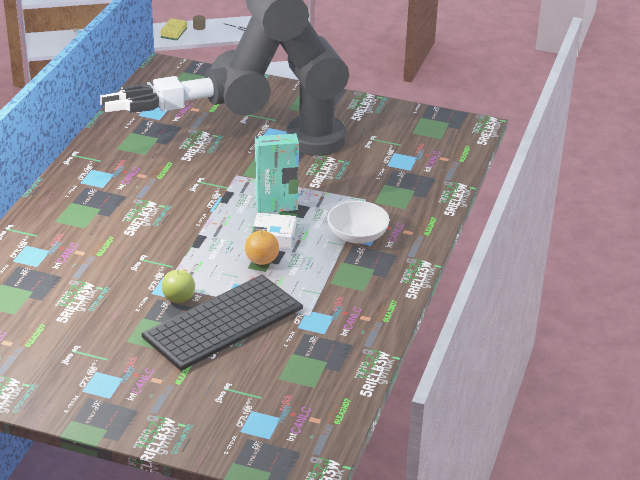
The camera is separated from the bowl seen at (358, 221) by 3.11 m.
In camera coordinates, the keyboard seen at (221, 322) has a depth of 2.80 m.
The real-world distance between the box seen at (276, 227) and the bowl seen at (358, 221) is approximately 0.19 m.
As far as I can tell, the box seen at (276, 227) is 3.04 m from the camera.
In the depth comparison of the spot at pixel (21, 410) and the spot at pixel (347, 250), the closer one is the spot at pixel (21, 410).
